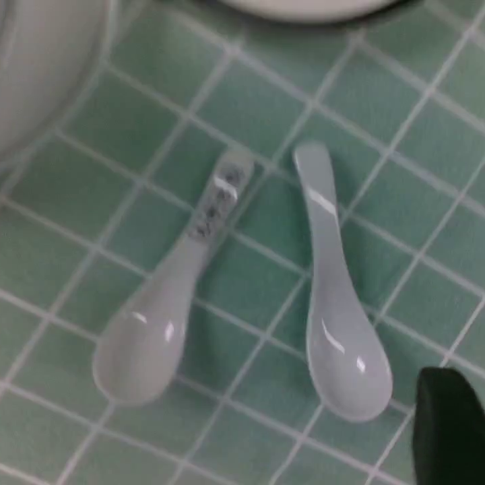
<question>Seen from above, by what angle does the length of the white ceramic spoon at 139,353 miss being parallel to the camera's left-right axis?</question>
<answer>62 degrees.</answer>
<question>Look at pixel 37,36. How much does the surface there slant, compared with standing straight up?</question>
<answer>73 degrees.</answer>
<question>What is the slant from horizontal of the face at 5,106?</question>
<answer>27 degrees.</answer>
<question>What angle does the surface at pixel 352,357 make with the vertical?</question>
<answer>64 degrees.</answer>
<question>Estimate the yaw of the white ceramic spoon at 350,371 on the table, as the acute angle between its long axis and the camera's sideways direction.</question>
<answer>76 degrees.</answer>
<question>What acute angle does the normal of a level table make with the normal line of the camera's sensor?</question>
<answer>10 degrees.</answer>
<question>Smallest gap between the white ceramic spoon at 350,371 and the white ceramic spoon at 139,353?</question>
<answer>2.1 centimeters.</answer>
